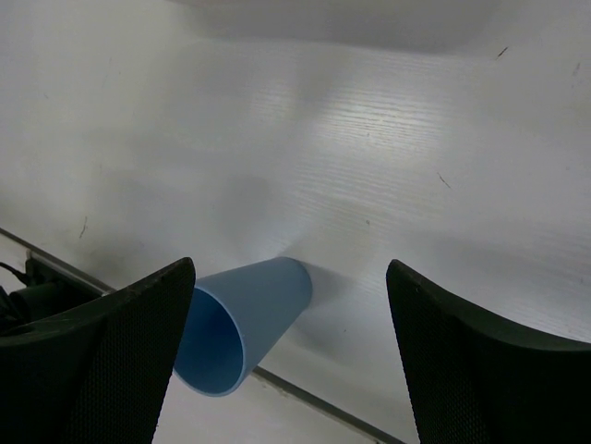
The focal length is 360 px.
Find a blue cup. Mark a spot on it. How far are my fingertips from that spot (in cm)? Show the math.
Where the fingertips would meet: pixel (289, 266), depth ≈ 14.9 cm
Blue cup: pixel (243, 309), depth ≈ 25.3 cm
Forward = object depth - fingertip depth = 25.3 - 14.9 = 10.4 cm
Right of the fingertips ≈ -3.6 cm
Down from the fingertips ≈ 4.4 cm
Distance = √(forward² + right² + down²) = √(10.4² + (-3.6)² + 4.4²) = 11.9 cm
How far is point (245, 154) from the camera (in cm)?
36.9
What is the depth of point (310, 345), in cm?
36.9
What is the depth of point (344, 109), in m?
0.31
